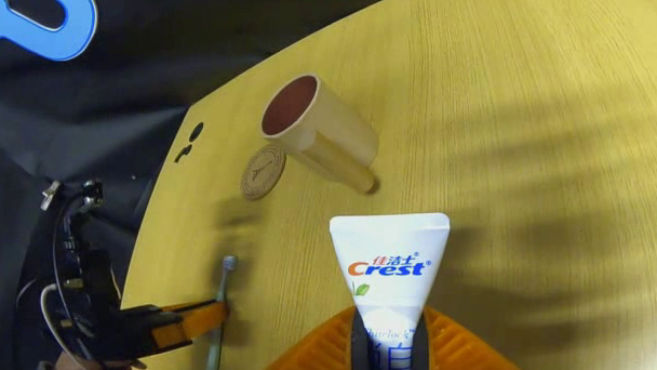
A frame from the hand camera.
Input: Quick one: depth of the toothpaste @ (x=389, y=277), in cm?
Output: 12.8 centimetres
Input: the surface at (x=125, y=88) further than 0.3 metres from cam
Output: yep
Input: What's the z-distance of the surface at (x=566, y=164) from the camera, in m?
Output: 0.214 metres
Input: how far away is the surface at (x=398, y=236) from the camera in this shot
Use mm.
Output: 135 millimetres
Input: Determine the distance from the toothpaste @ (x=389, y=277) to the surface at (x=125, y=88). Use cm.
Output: 82.5 centimetres
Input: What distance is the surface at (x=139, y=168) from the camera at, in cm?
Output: 99.9 centimetres
